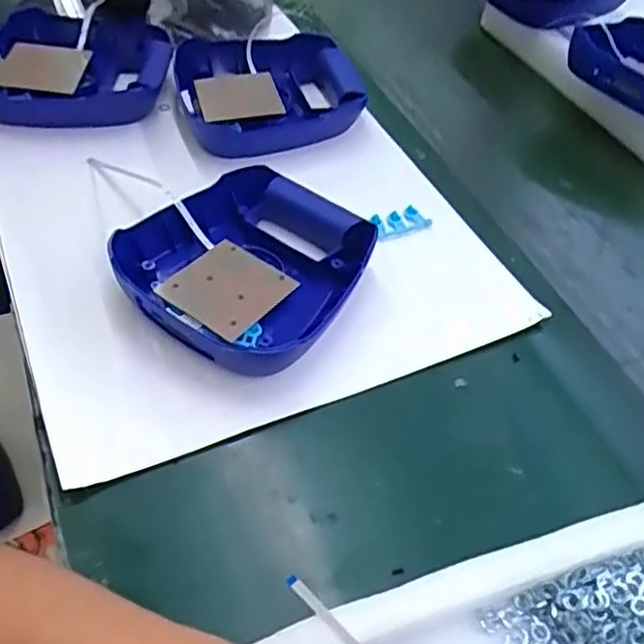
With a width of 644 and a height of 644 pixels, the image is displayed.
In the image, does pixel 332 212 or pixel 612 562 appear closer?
pixel 612 562

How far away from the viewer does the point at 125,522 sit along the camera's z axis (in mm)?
404

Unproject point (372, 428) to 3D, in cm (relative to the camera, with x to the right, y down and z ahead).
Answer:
(3.4, 7.2, 45.2)

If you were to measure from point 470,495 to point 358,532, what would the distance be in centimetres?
7.9

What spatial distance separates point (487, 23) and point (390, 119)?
292 mm

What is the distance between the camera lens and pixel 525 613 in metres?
0.359

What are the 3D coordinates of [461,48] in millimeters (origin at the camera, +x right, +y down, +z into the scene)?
(179, -351, 852)

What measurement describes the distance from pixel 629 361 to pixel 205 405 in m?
0.433

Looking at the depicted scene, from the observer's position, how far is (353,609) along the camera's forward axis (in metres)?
0.338

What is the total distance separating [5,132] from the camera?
65.4 centimetres

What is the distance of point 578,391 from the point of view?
0.494 m

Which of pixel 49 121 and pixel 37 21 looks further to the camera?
pixel 37 21

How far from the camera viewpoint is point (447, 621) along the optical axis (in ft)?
1.149

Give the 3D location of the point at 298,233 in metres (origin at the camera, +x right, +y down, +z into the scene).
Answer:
(-0.020, -0.073, 0.549)

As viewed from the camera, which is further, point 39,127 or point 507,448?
point 39,127

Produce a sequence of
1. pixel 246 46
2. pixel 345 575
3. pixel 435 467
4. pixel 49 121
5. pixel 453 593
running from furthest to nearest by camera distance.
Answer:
1. pixel 246 46
2. pixel 49 121
3. pixel 435 467
4. pixel 345 575
5. pixel 453 593

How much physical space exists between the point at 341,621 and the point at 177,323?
225 mm

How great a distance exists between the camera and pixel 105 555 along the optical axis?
0.389 metres

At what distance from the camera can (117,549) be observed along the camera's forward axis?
392 mm

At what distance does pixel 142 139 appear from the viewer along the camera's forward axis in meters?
0.648

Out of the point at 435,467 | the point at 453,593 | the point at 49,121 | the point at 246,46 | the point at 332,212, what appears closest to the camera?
the point at 453,593

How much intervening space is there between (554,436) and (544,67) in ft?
1.671

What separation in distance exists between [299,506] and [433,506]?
0.085 metres
